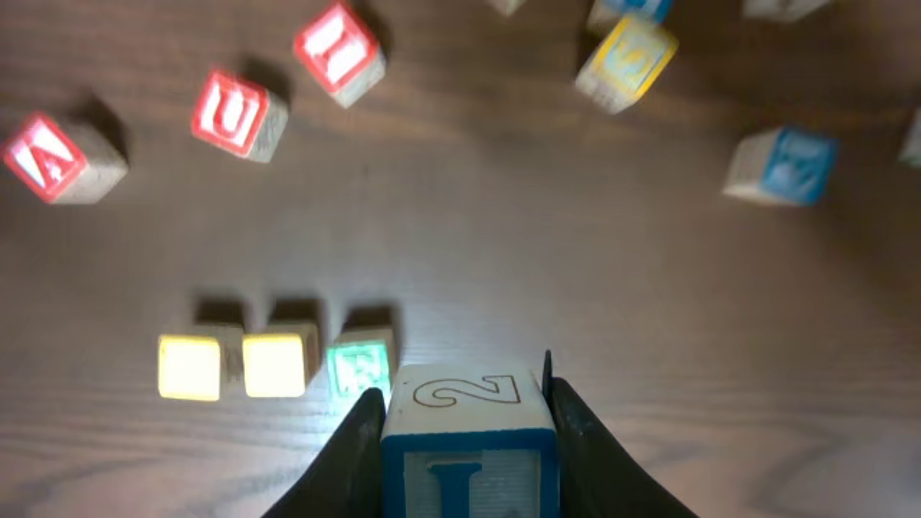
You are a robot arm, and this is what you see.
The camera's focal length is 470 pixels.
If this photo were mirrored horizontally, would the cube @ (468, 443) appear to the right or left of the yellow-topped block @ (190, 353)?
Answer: left
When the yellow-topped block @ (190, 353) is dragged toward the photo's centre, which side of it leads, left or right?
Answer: right
